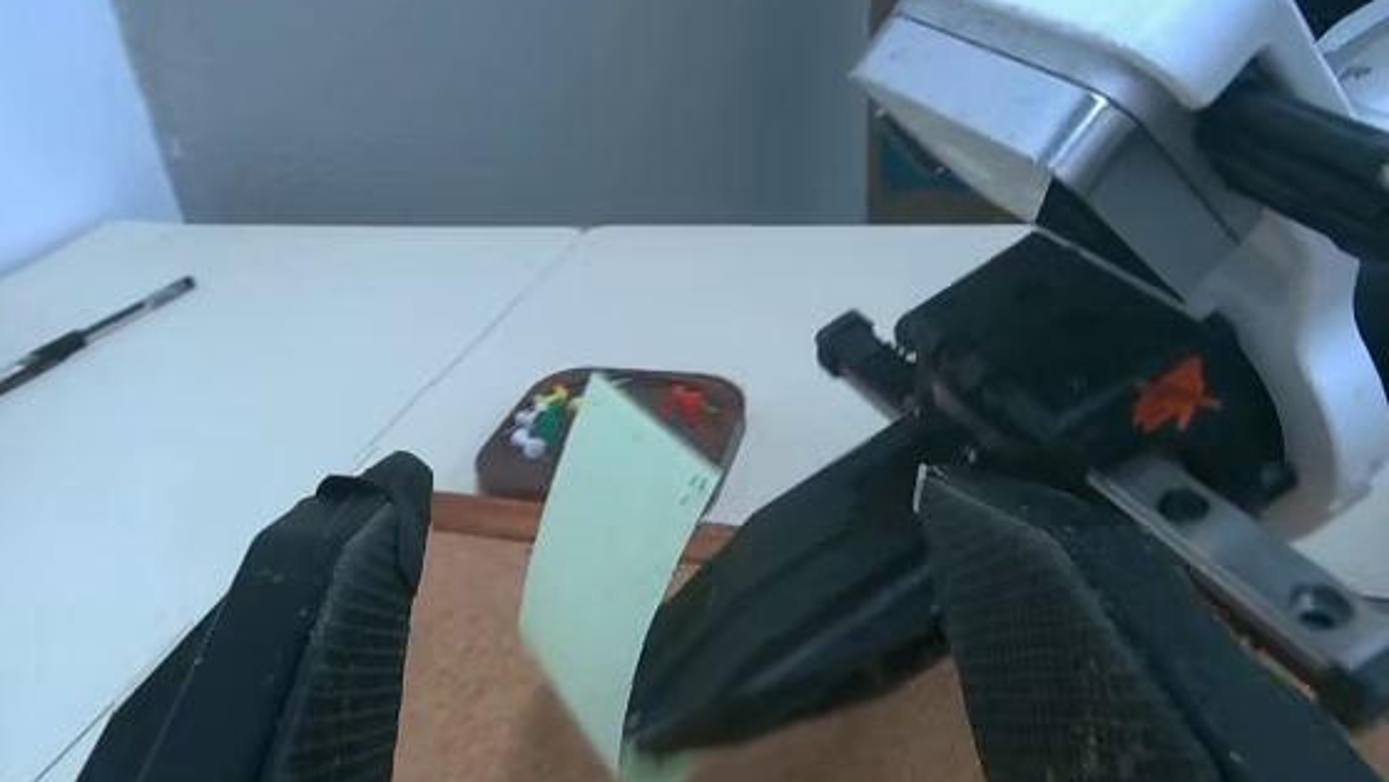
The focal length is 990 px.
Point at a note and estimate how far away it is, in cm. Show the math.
Location: (608, 559)
Edges: (601, 756), (635, 401)
Size in pixels = √((635 − 601)² + (756 − 401)²) = 357 px
Physical size ≈ 5.5 cm
Distance from the camera = focal length × physical size ÷ size in pixels = 990 × 5.5 ÷ 357 = 15.3 cm
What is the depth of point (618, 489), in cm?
15.6
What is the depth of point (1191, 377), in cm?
12.7
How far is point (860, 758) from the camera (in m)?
0.218
